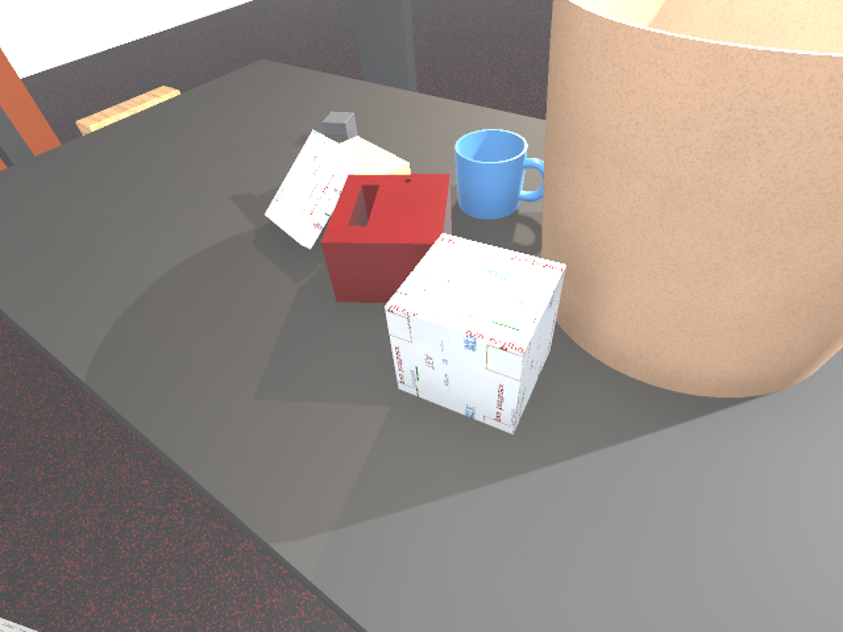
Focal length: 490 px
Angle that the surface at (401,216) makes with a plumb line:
90 degrees
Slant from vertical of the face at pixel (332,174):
50 degrees
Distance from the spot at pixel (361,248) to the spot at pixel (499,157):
0.220 meters
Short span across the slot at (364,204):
0.016 meters
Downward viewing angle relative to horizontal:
46 degrees
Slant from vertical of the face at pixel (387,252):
0 degrees
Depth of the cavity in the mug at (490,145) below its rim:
0.055 meters
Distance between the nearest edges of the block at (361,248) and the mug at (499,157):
0.031 meters
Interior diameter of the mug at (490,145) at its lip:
0.066 meters
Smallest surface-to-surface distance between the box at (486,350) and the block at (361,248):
0.015 meters
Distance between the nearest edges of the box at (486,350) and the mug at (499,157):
0.142 meters
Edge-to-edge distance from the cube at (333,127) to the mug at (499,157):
0.187 meters
